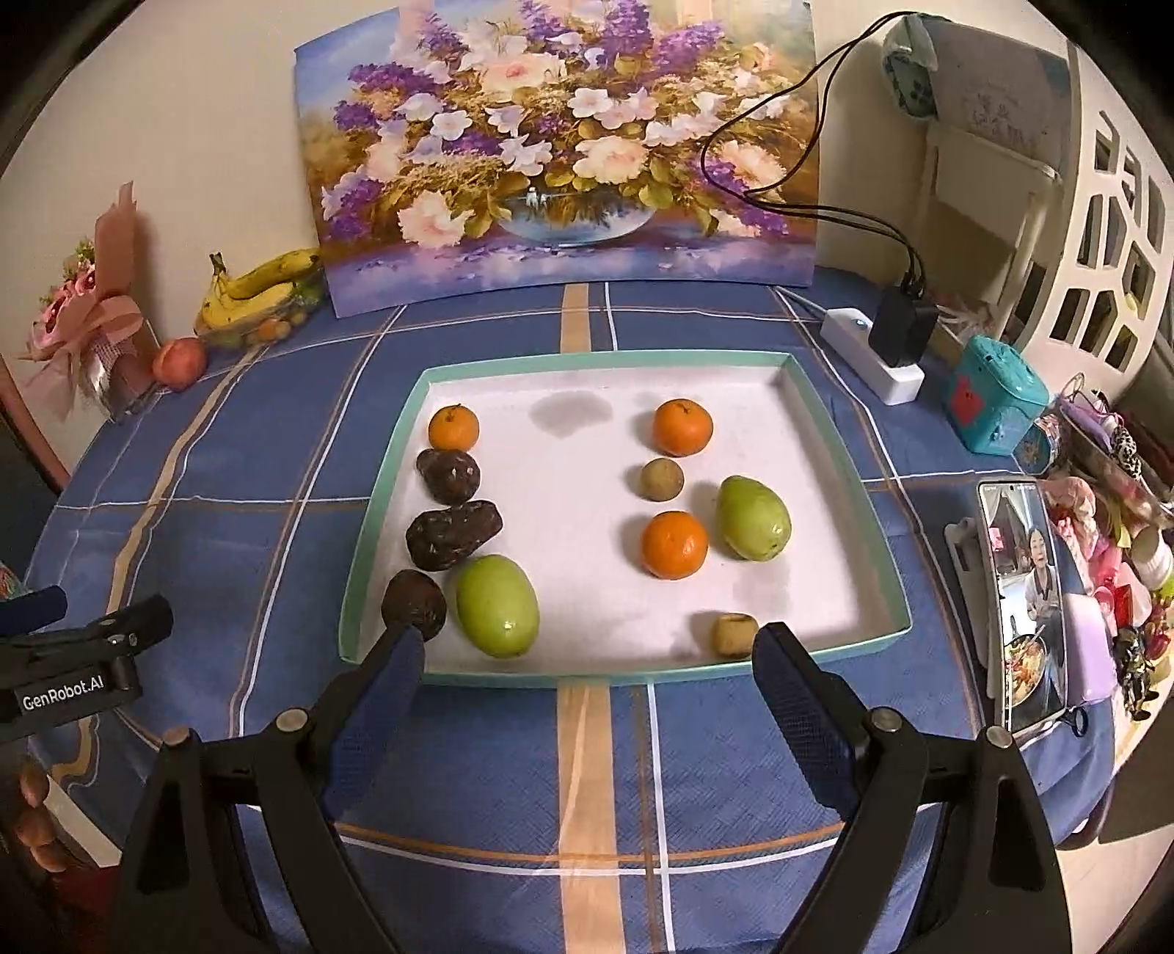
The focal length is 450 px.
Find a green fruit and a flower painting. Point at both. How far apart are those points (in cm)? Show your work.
Green fruit: at (495, 594), depth: about 19.9 cm
Flower painting: at (483, 144), depth: about 34.9 cm
Gap across the image: about 42.1 cm
Depth gap = 34.9 - 19.9 = 15.0 cm
Straight-line distance = sqrt(gap across the image^2 + depth gap^2) = sqrt(42.1^2 + 15.0^2) = 44.7 cm
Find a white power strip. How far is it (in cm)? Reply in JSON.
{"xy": [845, 329], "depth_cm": 35.0}
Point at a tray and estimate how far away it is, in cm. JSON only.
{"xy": [560, 452], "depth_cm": 29.7}
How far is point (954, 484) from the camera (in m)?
0.263
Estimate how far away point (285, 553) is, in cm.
26.0
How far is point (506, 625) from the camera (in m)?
0.195
